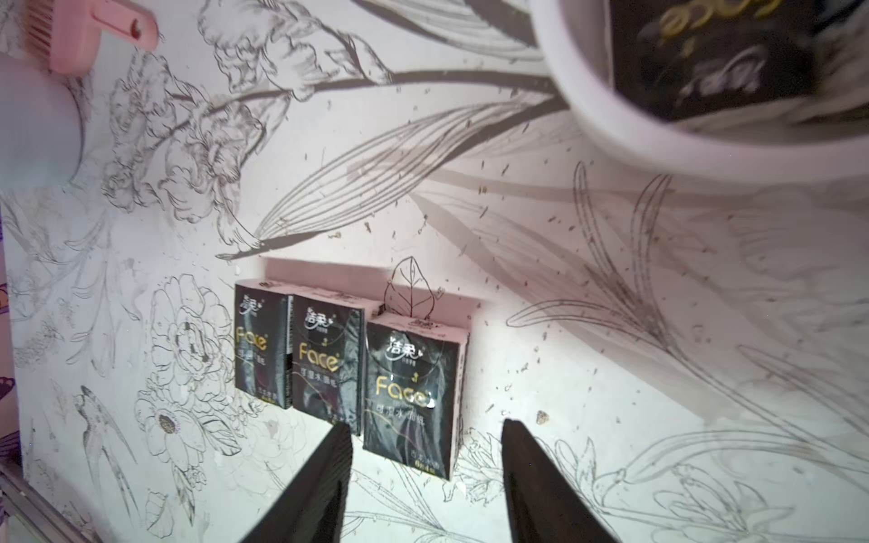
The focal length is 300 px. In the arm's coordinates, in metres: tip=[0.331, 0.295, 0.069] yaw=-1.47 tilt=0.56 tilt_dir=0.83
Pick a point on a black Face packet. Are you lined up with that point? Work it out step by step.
Black Face packet: pixel (414, 372)
Where the gripper would land: (475, 370)
Gap right in the picture ≈ -0.023 m
Gap up in the picture ≈ 0.003 m
Picture right, in the arm's axes = (cos(yaw), sin(yaw)) = (cos(-1.47), sin(-1.47)) = (0.101, -0.995)
Picture up, in the arm's axes = (-sin(yaw), cos(yaw)) = (0.995, 0.101)
Move = gap right * picture right + gap up * picture up = -0.023 * (0.101, -0.995) + 0.003 * (0.995, 0.101) = (0.001, 0.023) m
Target = tip + move = (0.331, 0.295) + (0.001, 0.023) = (0.332, 0.318) m
Length of the move = sqrt(0.001^2 + 0.023^2) = 0.023 m
Lined up (within 0.02 m)? 0.023 >= 0.02, so no
